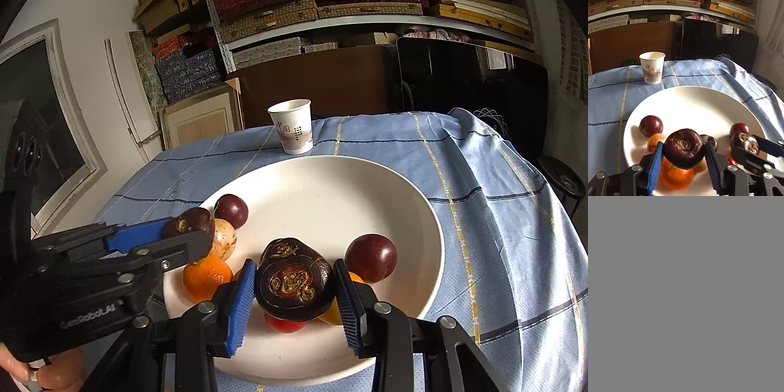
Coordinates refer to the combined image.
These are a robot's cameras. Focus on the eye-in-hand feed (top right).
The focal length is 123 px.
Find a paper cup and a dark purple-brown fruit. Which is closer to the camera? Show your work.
Paper cup: pixel (652, 67), depth ≈ 30.3 cm
Dark purple-brown fruit: pixel (683, 153), depth ≈ 11.2 cm
Comparison: 11.2 < 30.3
Closer to the camera: dark purple-brown fruit
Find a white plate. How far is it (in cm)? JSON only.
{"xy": [695, 101], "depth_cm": 28.5}
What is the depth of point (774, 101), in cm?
33.4
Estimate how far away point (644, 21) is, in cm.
83.5
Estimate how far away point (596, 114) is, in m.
0.240
